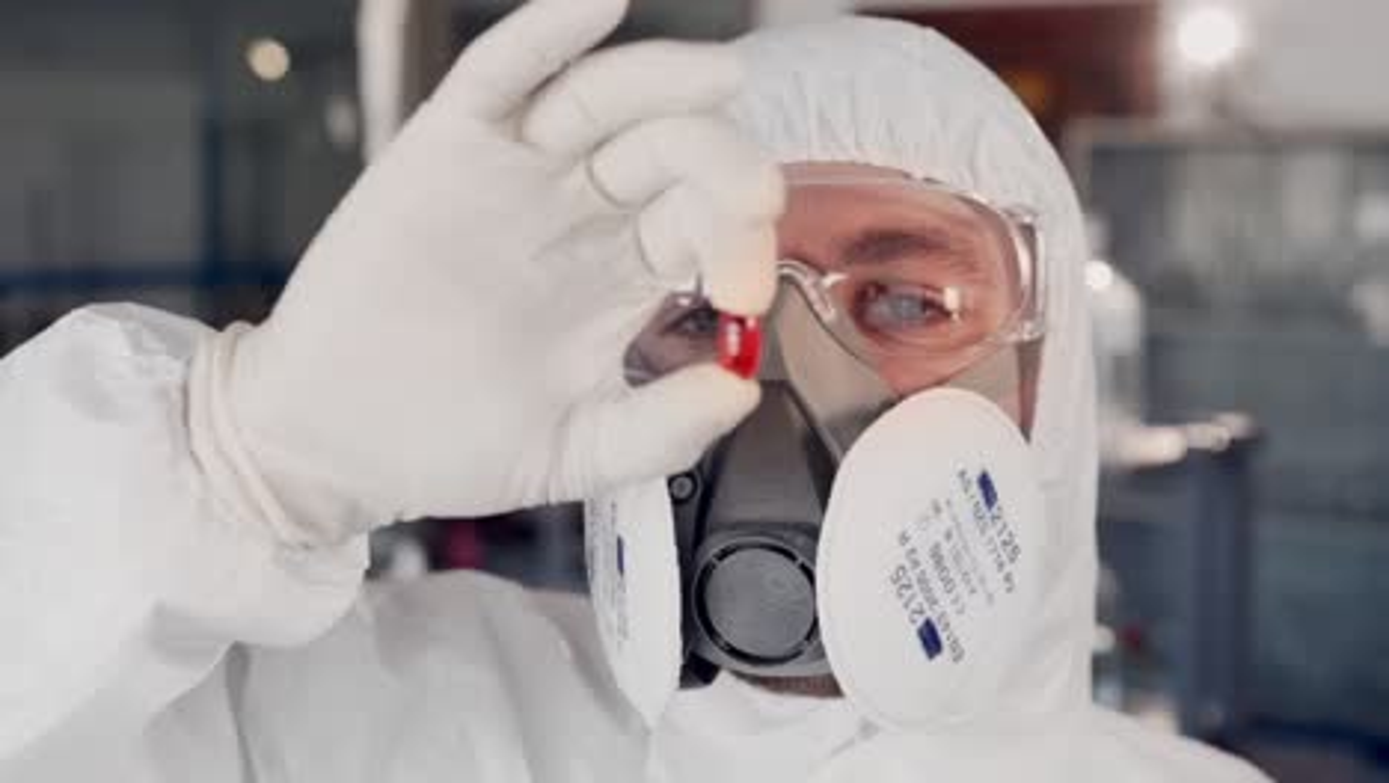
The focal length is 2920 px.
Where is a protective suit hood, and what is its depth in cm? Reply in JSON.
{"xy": [986, 161], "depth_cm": 104.9}
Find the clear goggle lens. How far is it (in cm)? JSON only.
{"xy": [879, 283], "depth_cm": 103.8}
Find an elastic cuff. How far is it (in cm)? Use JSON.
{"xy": [230, 440], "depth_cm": 86.6}
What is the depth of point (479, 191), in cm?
84.5
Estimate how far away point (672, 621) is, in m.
0.978
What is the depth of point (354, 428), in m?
0.865
